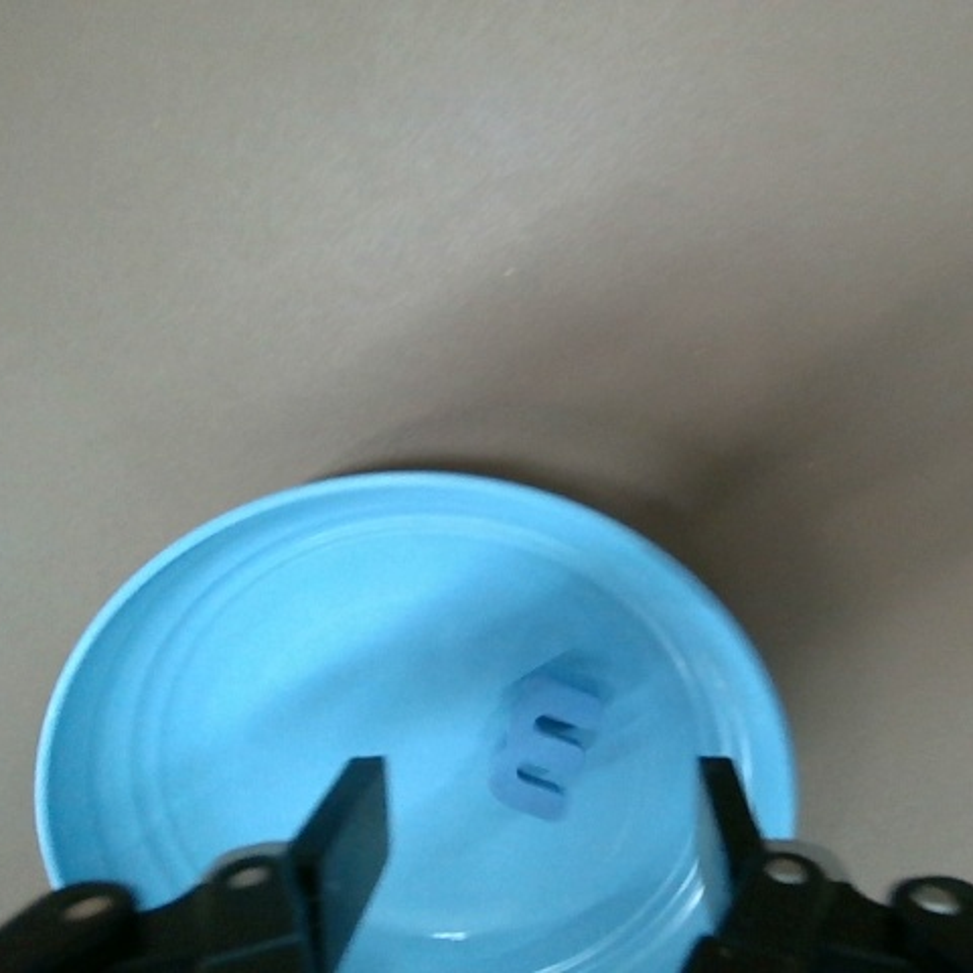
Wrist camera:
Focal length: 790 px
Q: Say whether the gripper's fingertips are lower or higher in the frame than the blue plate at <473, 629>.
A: Lower.
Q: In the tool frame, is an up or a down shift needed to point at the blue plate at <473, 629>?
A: Up.
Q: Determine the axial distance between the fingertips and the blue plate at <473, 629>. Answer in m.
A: Roughly 0.048 m.
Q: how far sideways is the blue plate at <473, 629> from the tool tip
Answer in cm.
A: Left: 2.1 cm.
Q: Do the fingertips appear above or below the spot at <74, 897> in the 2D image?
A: Above.
